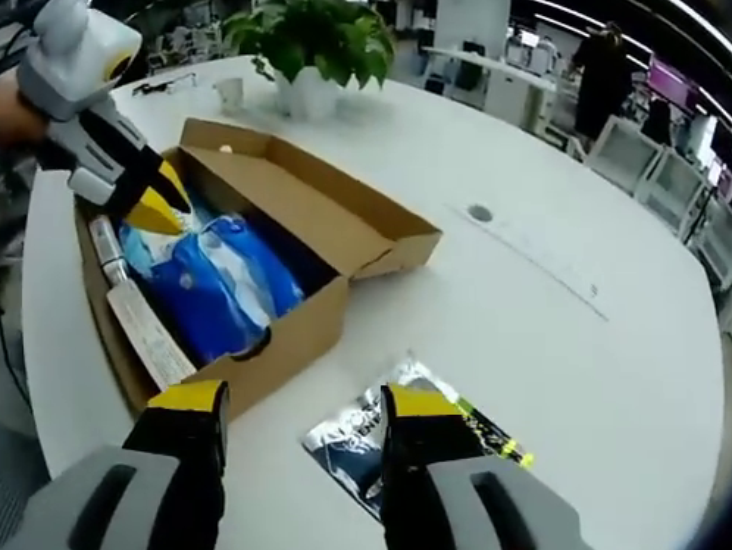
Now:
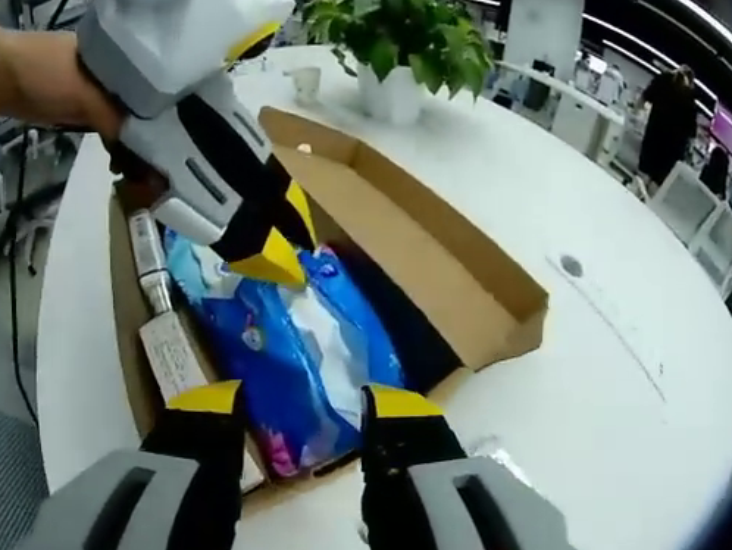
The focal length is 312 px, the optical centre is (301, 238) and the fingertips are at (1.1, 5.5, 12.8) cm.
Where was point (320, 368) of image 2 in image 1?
[235, 292]
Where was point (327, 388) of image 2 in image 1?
[240, 306]
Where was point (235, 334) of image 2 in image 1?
[174, 282]
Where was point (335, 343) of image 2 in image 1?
[244, 276]
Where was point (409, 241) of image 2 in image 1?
[310, 205]
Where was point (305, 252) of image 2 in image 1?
[219, 218]
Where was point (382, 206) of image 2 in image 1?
[292, 184]
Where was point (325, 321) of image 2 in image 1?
[235, 261]
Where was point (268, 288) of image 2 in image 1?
[192, 245]
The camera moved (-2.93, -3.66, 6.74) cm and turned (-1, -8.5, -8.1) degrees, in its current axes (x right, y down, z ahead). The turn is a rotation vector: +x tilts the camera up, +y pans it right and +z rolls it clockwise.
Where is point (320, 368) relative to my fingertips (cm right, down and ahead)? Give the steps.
Match in image 1: (235, 292)
Lens distortion: too large to triangulate
Depth ≈ 14.6 cm
Right of the camera ≈ 1.0 cm
Down from the camera ≈ 6.5 cm
Offset = (right, down, depth) − fingertips = (1.0, 6.5, 14.6) − (1.1, 5.5, 12.8) = (-0.1, 1.0, 1.8) cm
If I closed now, would that point be between the fingertips? no
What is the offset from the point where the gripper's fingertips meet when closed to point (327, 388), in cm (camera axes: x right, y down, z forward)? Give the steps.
Match in image 1: (240, 306)
Lens distortion: too large to triangulate
Depth ≈ 14.2 cm
Right of the camera ≈ 1.3 cm
Down from the camera ≈ 7.5 cm
Offset = (right, down, depth) − fingertips = (1.3, 7.5, 14.2) − (1.1, 5.5, 12.8) = (0.2, 2.0, 1.4) cm
If I closed now, would that point be between the fingertips? no
